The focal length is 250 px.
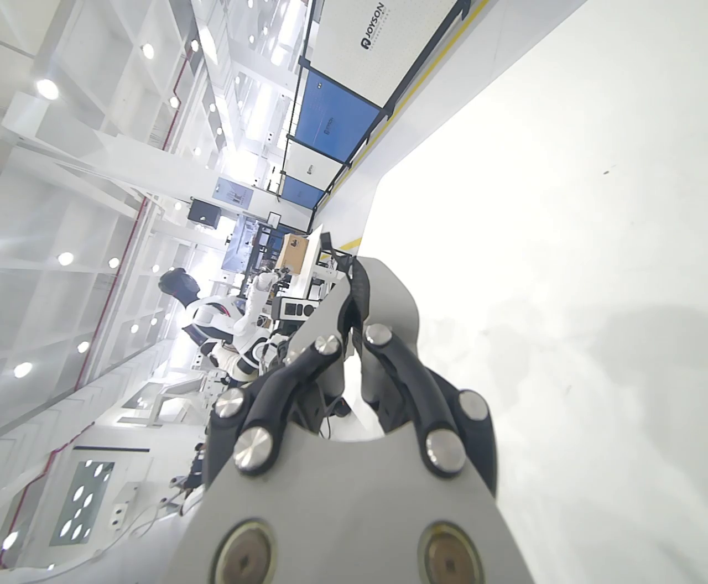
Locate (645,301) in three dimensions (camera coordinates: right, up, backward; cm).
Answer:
(18.4, -1.8, -16.6)

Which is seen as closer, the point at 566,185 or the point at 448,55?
the point at 566,185

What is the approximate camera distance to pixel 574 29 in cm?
26.7

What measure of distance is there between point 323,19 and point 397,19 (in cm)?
61.0

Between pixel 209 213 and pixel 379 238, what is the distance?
15.161ft

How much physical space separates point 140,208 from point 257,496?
5823 mm

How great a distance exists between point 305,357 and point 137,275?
588.8 cm

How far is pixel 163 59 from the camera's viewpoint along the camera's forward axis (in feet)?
11.84

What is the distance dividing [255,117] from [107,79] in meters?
2.16

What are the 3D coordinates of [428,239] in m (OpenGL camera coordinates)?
(0.097, 0.059, -0.423)

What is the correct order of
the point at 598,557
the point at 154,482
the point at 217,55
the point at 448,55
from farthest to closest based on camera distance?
the point at 217,55
the point at 154,482
the point at 448,55
the point at 598,557

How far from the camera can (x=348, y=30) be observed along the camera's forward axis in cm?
205.1

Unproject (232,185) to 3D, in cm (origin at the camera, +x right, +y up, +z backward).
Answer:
(-239.6, 151.7, -421.2)

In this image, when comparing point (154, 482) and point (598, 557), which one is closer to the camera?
point (598, 557)

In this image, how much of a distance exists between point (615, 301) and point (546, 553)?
18.6 cm

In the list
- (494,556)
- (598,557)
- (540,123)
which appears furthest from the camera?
(540,123)

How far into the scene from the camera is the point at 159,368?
4.59 metres

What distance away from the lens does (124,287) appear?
161.98 inches

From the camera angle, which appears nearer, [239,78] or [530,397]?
[530,397]

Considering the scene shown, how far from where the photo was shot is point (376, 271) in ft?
0.37

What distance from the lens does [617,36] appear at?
0.734 feet

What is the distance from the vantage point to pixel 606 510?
0.15 meters

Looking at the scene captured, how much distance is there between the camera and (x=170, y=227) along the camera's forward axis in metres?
4.54
